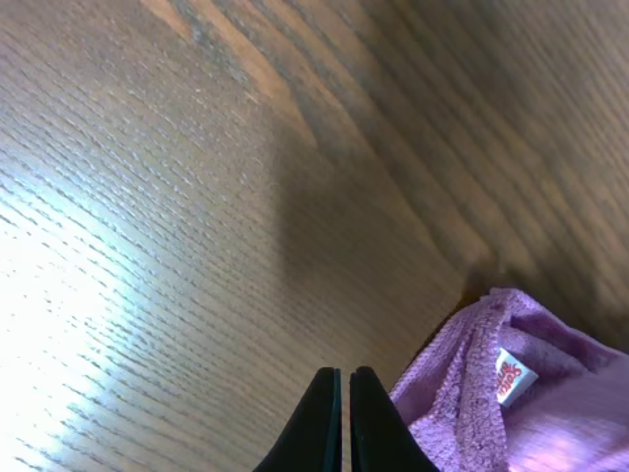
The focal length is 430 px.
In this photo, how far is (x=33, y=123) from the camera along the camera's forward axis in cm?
15.2

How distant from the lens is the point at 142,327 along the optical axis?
0.561ft

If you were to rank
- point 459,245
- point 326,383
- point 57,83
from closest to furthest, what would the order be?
point 326,383
point 57,83
point 459,245

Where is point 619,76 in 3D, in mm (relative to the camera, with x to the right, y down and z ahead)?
(156, -82, 208)

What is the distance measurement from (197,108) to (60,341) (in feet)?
0.335

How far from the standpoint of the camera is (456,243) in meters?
0.199

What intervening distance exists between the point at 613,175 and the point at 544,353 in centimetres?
10.3

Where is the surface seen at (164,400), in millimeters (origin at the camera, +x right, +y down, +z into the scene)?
(-61, 68, 178)

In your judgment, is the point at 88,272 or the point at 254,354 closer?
the point at 88,272

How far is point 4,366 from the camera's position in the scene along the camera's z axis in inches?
6.36

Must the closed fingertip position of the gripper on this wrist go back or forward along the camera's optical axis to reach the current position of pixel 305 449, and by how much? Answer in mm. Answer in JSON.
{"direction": "back", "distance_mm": 34}

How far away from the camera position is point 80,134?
15.6 cm

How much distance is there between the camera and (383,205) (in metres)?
0.187

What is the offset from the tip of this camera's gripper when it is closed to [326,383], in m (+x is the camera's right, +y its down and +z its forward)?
(-0.002, -0.005, -0.012)

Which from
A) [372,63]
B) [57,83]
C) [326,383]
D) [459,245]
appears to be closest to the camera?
[326,383]

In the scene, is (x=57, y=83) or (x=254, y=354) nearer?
(x=57, y=83)

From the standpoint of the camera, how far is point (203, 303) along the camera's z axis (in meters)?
0.175

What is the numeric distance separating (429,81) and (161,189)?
12.1cm

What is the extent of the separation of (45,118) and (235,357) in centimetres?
11.4

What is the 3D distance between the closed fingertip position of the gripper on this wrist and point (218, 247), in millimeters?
94

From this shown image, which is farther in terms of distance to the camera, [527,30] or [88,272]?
[527,30]

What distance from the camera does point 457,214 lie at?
19.7cm

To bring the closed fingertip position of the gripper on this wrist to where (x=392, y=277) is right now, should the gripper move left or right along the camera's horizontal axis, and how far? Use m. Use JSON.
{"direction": "right", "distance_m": 0.031}

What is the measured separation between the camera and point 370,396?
0.071 metres

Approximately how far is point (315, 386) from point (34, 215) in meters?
0.130

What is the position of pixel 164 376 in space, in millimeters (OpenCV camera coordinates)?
(-61, 57, 176)
